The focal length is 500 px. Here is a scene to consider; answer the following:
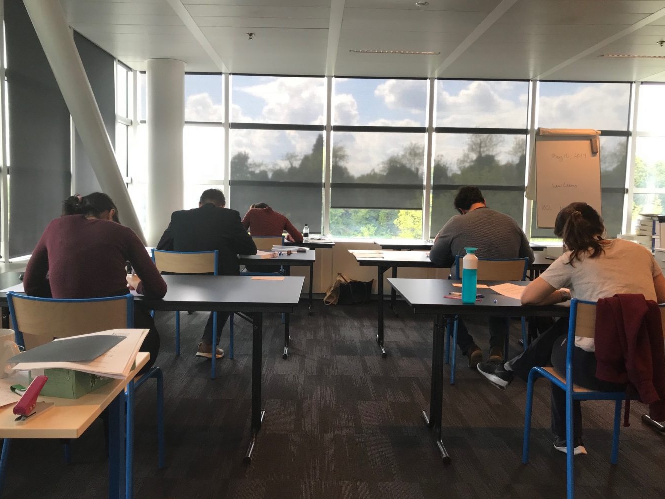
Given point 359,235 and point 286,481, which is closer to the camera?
point 286,481

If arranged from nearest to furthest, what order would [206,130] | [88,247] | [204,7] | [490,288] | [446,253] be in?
[88,247] < [490,288] < [446,253] < [204,7] < [206,130]

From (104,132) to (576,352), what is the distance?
3509mm

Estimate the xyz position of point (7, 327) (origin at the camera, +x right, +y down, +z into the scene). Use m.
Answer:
(-1.59, 0.38, 2.40)

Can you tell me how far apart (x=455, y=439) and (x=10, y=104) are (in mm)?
3703

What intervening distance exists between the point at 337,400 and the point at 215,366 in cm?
87

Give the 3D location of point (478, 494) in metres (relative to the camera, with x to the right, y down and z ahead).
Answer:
(0.58, 0.98, 2.00)

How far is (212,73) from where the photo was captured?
629 cm

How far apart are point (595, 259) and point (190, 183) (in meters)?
5.37

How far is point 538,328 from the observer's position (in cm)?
396

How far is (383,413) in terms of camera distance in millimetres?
2778

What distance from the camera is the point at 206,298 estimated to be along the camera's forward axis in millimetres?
2154

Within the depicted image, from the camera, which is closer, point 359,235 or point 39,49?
point 39,49

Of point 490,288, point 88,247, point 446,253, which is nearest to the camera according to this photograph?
point 88,247

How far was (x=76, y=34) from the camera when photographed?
468 centimetres

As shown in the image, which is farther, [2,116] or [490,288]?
[2,116]

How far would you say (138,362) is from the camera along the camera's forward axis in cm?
123

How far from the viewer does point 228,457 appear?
7.36ft

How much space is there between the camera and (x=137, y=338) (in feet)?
3.96

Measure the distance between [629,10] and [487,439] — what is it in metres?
3.64

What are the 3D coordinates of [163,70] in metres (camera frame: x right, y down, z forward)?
(-1.93, -2.04, 5.62)

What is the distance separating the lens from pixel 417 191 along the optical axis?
6574mm

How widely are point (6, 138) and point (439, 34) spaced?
3749mm
